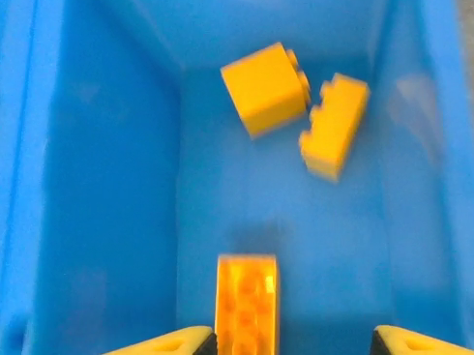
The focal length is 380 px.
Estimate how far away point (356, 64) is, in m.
0.24
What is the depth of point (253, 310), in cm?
19.5
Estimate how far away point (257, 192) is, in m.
0.23
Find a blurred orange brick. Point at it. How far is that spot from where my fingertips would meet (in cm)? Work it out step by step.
Where the fingertips would meet: at (293, 343), depth ≈ 9.3 cm
Blurred orange brick: at (245, 335), depth ≈ 19.3 cm
Forward = object depth - fingertip depth = 19.3 - 9.3 = 10.0 cm
Right of the fingertips ≈ -2.4 cm
Down from the fingertips ≈ 3.3 cm
Straight-line distance = sqrt(forward^2 + right^2 + down^2) = sqrt(10.0^2 + (-2.4)^2 + 3.3^2) = 10.8 cm
